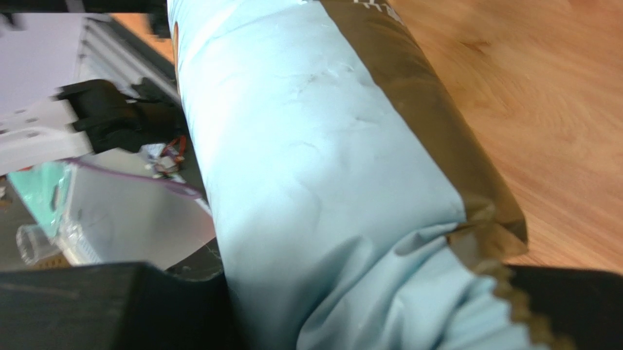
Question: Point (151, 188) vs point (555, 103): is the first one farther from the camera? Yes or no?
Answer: Yes.

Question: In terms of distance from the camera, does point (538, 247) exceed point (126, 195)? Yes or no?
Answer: No.

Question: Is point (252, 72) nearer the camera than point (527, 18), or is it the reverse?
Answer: Point (252, 72) is nearer the lens.

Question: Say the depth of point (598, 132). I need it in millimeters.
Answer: Around 249 mm.

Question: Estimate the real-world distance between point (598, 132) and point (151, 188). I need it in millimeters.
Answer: About 613 mm.

